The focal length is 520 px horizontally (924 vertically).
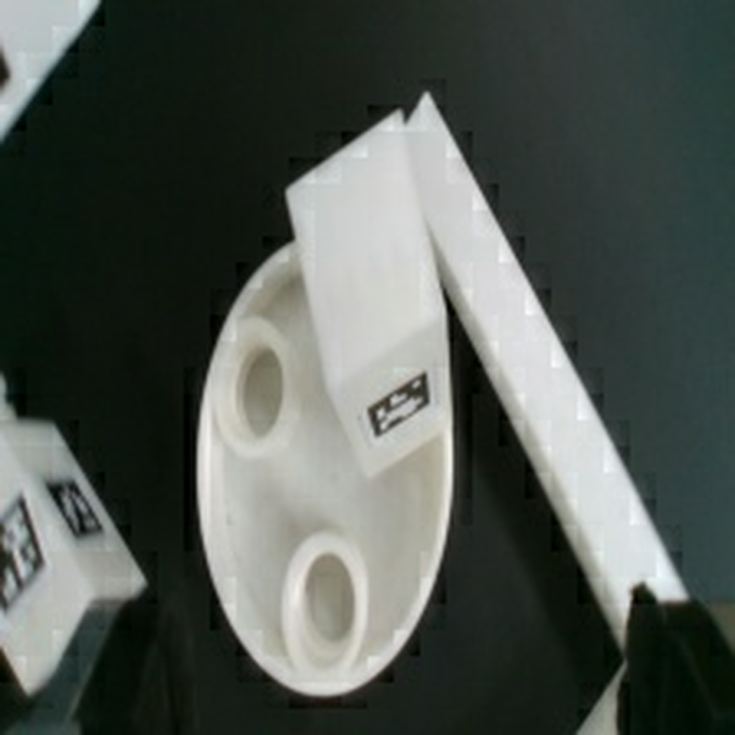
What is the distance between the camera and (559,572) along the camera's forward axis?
22.2 centimetres

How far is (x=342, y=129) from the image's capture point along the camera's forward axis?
0.240m

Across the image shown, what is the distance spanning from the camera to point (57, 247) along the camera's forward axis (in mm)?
247

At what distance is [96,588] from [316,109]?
0.147m

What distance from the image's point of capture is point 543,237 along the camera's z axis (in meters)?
0.230

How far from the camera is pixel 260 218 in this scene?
241 millimetres

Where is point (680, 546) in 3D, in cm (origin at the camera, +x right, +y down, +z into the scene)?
(13.0, 4.4, 21.9)

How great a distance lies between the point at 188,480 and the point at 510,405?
0.468ft

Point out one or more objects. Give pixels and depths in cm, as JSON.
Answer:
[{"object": "wall", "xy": [543, 378], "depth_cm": 19.7}, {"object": "upright leg", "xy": [369, 264], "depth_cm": 14.2}, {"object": "seat", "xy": [247, 493], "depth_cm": 22.3}]

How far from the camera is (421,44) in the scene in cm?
24.0

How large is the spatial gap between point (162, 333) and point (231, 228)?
4.2 centimetres

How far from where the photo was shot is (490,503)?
0.740ft

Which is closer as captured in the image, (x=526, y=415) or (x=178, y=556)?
(x=526, y=415)

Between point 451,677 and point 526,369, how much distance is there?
0.083 m

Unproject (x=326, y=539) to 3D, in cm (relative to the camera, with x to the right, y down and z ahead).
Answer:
(-1.8, 3.9, 20.1)

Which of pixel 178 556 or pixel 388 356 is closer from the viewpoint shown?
pixel 388 356

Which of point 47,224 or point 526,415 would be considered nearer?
point 526,415

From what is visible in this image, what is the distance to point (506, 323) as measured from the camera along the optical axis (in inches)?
7.85
